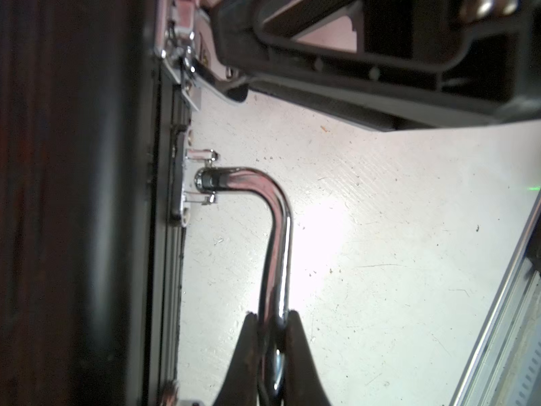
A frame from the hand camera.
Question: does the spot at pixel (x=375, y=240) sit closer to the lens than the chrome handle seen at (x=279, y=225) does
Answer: No

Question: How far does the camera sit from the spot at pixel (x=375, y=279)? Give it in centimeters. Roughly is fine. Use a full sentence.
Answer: The spot at pixel (x=375, y=279) lies at roughly 22 cm from the camera.

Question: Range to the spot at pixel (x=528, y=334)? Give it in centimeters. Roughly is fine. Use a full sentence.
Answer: Relative to the camera, the spot at pixel (x=528, y=334) sits at a depth of 31 cm.

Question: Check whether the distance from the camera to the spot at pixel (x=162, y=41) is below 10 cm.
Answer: Yes

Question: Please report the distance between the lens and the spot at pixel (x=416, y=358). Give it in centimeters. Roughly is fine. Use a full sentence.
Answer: Seen from the camera, the spot at pixel (x=416, y=358) lies at a depth of 24 cm.

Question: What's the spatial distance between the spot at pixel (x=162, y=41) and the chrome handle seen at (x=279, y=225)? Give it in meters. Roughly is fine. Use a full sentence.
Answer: Going straight from the spot at pixel (x=162, y=41) to the chrome handle seen at (x=279, y=225) covers 0.06 m.

